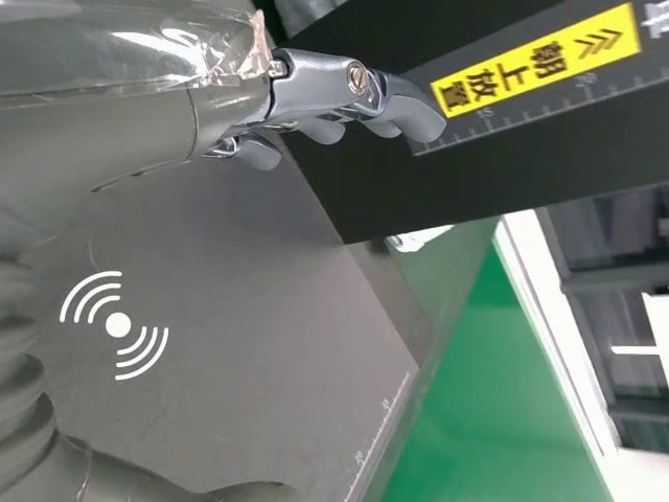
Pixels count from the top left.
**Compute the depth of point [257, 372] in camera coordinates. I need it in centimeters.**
28.2

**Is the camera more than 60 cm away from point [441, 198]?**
Nope

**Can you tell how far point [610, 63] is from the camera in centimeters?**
19.7

